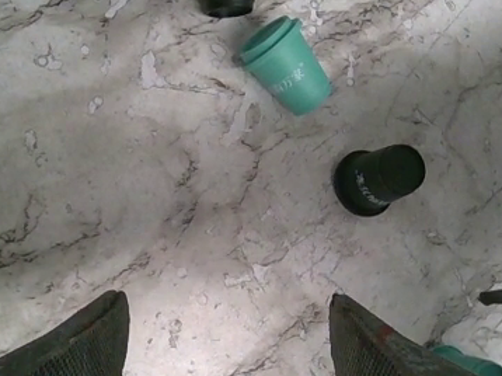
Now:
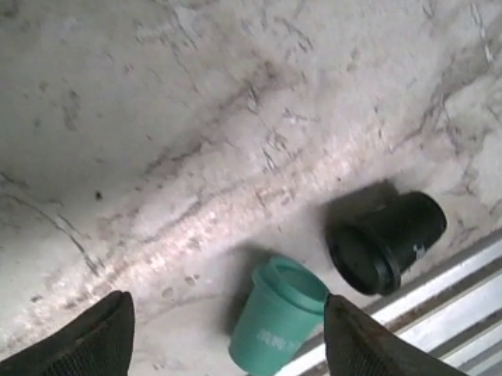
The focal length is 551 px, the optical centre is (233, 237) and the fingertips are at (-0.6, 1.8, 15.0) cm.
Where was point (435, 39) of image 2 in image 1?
[430, 291]
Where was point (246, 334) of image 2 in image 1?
out of view
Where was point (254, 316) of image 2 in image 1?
out of view
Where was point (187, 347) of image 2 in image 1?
out of view
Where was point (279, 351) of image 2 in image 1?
out of view
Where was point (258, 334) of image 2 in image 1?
out of view
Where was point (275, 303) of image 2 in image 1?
out of view
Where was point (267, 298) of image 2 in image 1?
out of view
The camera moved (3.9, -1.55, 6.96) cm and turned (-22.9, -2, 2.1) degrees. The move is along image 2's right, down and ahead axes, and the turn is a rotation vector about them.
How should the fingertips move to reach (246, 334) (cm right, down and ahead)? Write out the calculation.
In image 1: out of view, so can't triangulate
Estimated depth: about 22.3 cm
Right of the camera = (x - centre x) * depth / focal length = (246 - 233) * 22.3 / 551 = 0.5 cm
Down from the camera = (y - centre y) * depth / focal length = (334 - 237) * 22.3 / 551 = 3.9 cm
From the fingertips = (right, down, depth) - fingertips = (0.5, 3.9, 22.3) - (-0.6, 1.8, 15.0) = (1.1, 2.1, 7.3) cm
Would closing now pinch that exact spot? no
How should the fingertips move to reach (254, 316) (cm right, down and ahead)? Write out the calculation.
In image 1: out of view, so can't triangulate
Estimated depth: about 22.0 cm
Right of the camera = (x - centre x) * depth / focal length = (254 - 233) * 22.0 / 551 = 0.8 cm
Down from the camera = (y - centre y) * depth / focal length = (316 - 237) * 22.0 / 551 = 3.2 cm
From the fingertips = (right, down, depth) - fingertips = (0.8, 3.2, 22.0) - (-0.6, 1.8, 15.0) = (1.4, 1.4, 7.0) cm
Would closing now pinch that exact spot? no
